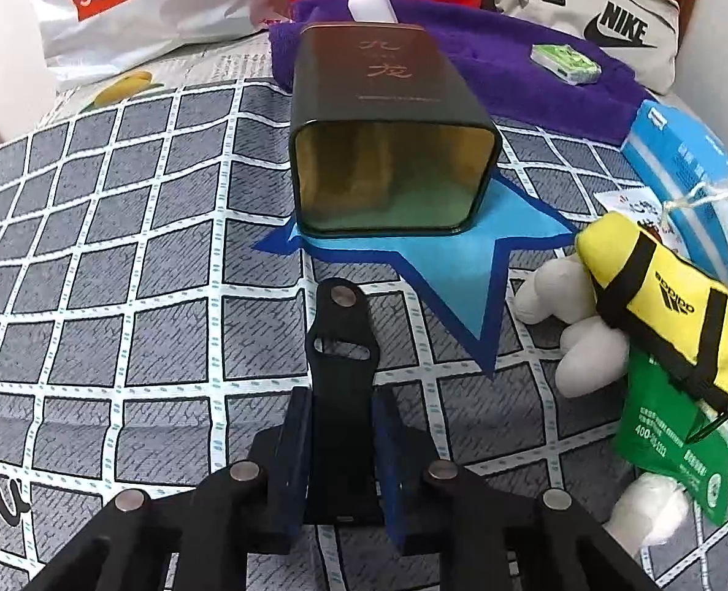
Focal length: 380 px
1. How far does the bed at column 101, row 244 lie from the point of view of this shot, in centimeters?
15.7 cm
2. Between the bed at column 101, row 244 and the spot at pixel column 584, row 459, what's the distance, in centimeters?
24.0 cm
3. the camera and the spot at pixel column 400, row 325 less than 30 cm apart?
Yes
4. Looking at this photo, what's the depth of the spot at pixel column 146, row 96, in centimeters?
20.5 cm
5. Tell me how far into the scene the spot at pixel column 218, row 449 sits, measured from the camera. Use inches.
4.3 in
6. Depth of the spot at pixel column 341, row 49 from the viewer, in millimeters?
151 mm
